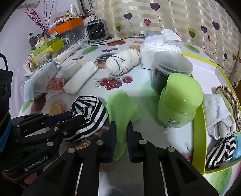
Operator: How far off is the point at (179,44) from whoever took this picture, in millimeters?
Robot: 309
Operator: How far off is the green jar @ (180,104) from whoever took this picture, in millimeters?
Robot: 78
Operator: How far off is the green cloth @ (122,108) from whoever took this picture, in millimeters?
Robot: 127
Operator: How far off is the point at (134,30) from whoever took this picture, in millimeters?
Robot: 459
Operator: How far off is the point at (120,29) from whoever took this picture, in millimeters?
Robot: 483
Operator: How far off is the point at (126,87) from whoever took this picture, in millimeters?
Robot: 177
